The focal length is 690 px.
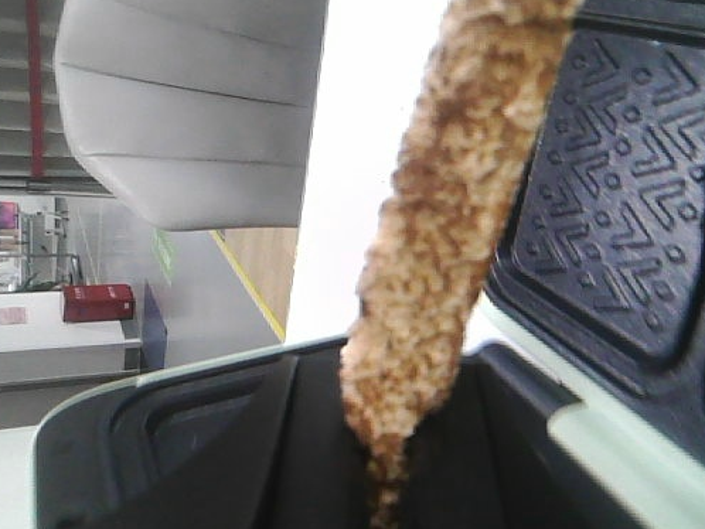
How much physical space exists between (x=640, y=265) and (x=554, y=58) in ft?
0.580

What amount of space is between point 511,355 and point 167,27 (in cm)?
108.0

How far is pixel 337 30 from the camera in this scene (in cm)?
59.5

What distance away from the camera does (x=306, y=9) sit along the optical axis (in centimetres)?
117.7

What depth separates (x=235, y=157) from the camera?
4.360ft

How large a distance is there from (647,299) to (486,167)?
174mm

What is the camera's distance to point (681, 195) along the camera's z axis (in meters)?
0.225

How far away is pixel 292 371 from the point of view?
0.351ft

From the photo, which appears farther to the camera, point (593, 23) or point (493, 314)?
point (493, 314)

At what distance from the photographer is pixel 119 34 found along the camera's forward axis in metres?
1.212

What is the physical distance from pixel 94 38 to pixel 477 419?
128.1cm

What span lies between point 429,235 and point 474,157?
1.2cm

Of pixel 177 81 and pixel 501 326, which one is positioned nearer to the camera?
pixel 501 326

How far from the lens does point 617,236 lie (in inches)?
9.88

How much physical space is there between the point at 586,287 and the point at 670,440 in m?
0.065

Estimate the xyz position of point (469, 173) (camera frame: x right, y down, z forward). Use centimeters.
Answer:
(1.5, -1.2, 8.8)

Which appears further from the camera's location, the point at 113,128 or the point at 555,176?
the point at 113,128

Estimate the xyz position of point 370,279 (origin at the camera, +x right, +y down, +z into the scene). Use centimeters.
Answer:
(0.2, 0.2, 9.5)

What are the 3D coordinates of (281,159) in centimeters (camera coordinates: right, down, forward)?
(-13.9, -20.5, 135.6)

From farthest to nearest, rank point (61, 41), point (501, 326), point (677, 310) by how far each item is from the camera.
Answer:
point (61, 41) → point (501, 326) → point (677, 310)

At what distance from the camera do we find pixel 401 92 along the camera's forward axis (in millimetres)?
494

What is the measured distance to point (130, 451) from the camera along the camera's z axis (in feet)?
0.818

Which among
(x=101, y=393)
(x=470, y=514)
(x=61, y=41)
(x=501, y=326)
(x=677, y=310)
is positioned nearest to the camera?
(x=470, y=514)
